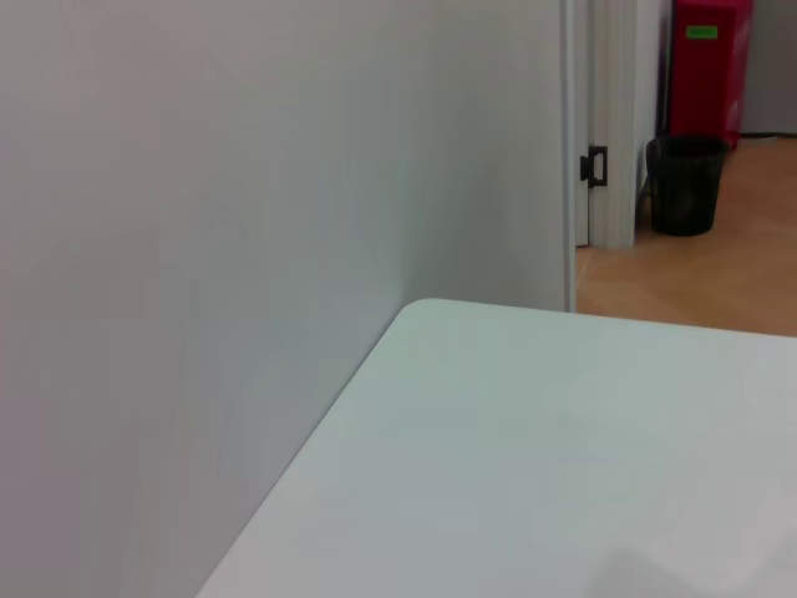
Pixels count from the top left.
**Need the black bin's length.
1. 2.1ft 2. 3.8ft 3. 1.1ft**
3

**How far is the black bin from where the picture was taken?
1. 11.8ft 2. 8.4ft 3. 23.2ft 4. 16.5ft**
2

